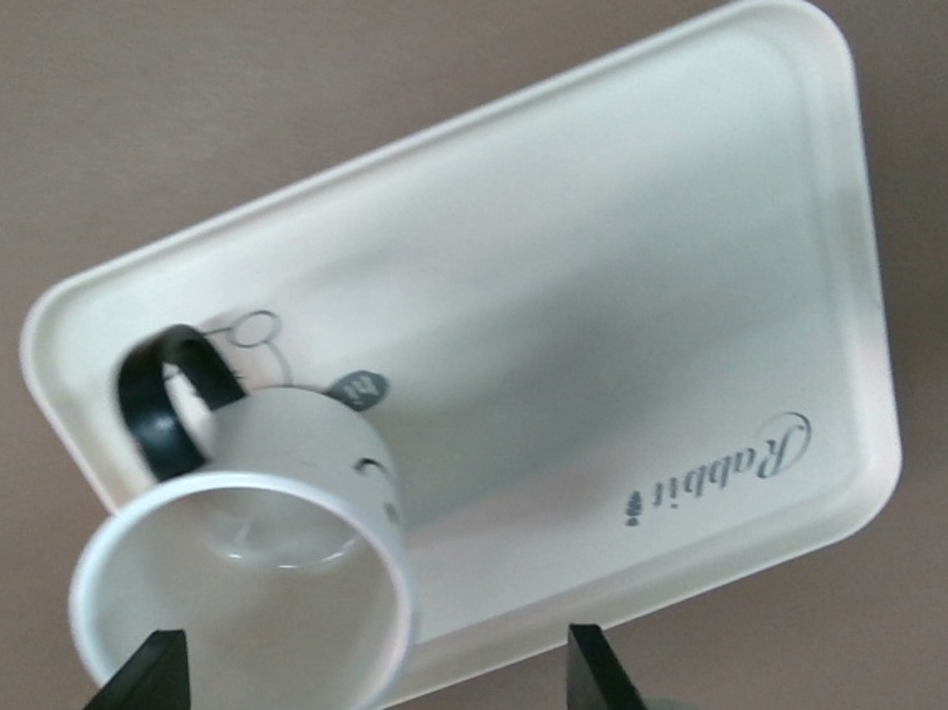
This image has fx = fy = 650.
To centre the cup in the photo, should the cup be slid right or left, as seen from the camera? right
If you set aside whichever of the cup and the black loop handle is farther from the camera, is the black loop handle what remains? yes
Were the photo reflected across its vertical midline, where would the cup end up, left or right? right
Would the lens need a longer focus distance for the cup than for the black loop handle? yes
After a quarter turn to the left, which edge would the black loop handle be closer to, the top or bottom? bottom
